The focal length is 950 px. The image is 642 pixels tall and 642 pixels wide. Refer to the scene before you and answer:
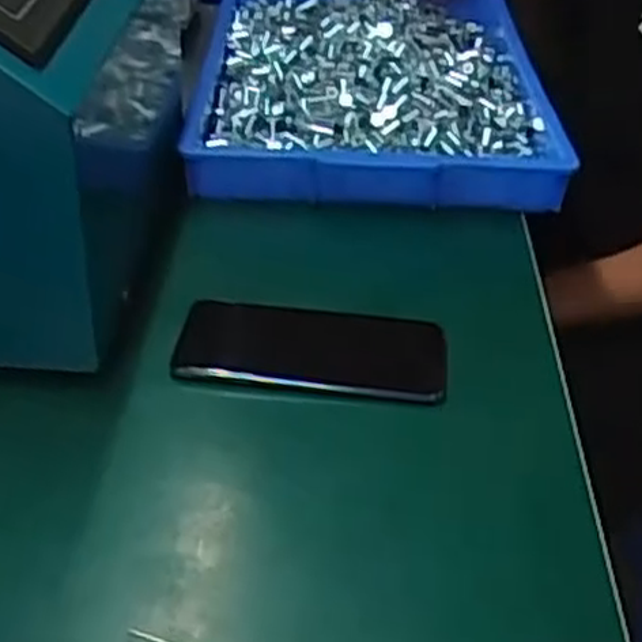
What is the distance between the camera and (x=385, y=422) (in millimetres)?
528

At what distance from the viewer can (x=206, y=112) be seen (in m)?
0.788

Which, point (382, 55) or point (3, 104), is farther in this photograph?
point (382, 55)

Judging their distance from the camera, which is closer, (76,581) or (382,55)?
(76,581)

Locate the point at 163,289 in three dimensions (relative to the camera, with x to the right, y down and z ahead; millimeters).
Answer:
(-101, -20, 609)

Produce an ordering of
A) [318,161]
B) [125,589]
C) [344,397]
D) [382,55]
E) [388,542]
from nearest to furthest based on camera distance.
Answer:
1. [125,589]
2. [388,542]
3. [344,397]
4. [318,161]
5. [382,55]

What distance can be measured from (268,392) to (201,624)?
6.35 inches

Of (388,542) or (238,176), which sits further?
(238,176)

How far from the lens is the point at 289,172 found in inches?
27.30

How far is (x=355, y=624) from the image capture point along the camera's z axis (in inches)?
16.62

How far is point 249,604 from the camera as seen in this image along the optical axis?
421 mm

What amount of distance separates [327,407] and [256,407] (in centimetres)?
4.0

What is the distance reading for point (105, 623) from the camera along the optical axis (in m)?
0.405

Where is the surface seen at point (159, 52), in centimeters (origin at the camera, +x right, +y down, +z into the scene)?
(-14.3, -23.8, 85.0)

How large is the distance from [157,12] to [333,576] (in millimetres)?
659

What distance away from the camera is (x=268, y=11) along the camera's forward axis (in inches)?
37.49

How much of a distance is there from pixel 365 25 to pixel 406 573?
518mm

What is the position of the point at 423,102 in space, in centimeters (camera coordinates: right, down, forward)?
(8.0, -16.9, 74.7)

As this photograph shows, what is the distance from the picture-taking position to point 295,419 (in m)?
0.529

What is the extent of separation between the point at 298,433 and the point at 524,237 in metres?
0.272

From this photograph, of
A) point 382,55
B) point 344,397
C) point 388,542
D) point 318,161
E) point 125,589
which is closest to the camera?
point 125,589

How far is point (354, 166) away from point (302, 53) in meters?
0.174

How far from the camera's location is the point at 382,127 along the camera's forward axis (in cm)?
73.5
